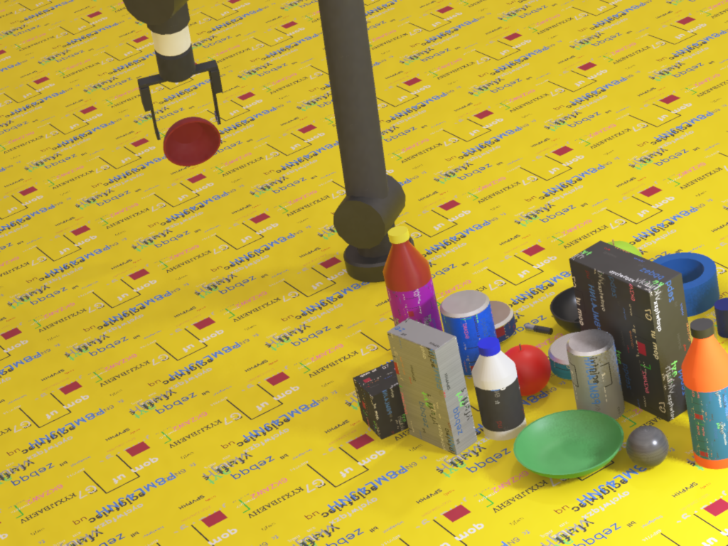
depth to the box seen at (x=637, y=323) (m) ... 2.70
depth at the ball seen at (x=647, y=446) (m) ... 2.64
lens-to-spot at (x=401, y=282) distance (m) ... 2.95
